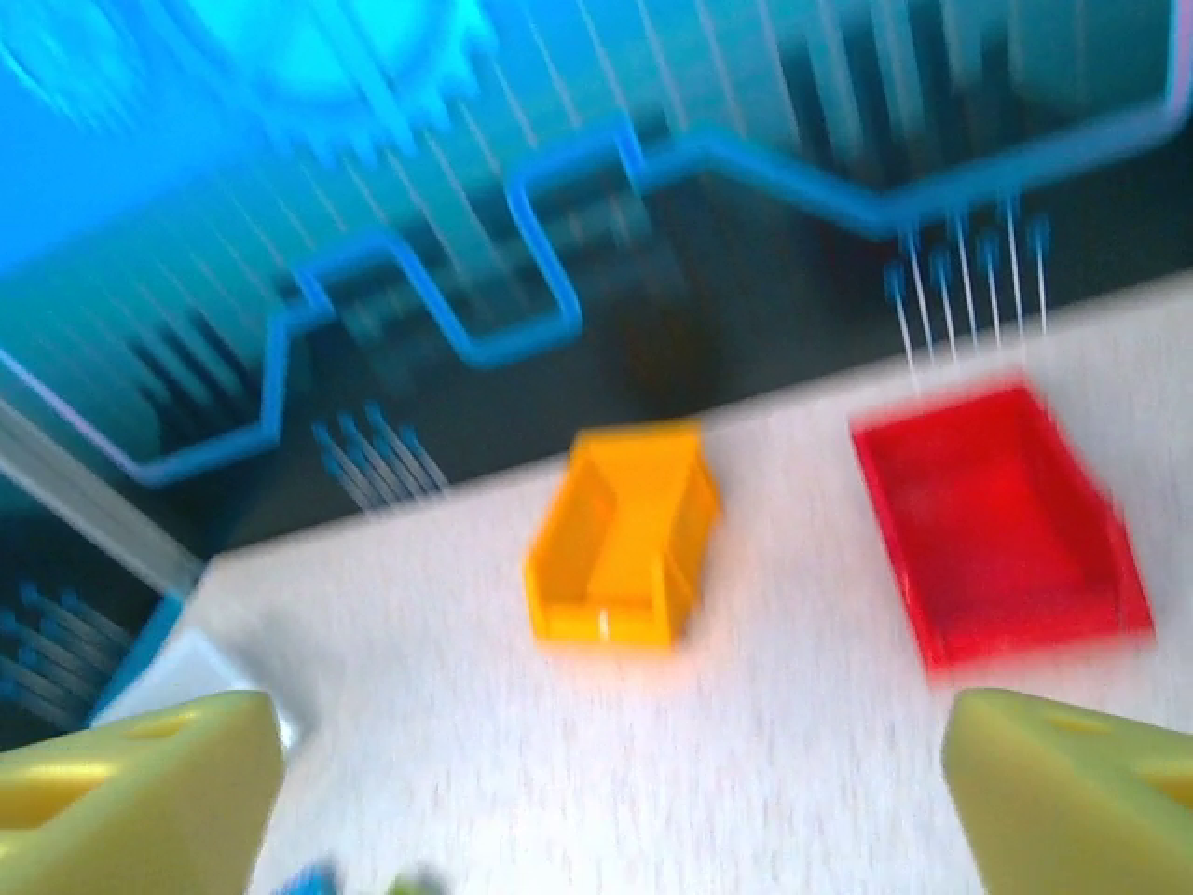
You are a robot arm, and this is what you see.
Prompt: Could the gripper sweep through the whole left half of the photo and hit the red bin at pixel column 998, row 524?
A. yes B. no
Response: B

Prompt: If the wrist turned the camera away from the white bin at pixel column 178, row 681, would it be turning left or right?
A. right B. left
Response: A

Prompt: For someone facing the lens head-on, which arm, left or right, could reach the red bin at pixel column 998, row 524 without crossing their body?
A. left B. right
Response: A

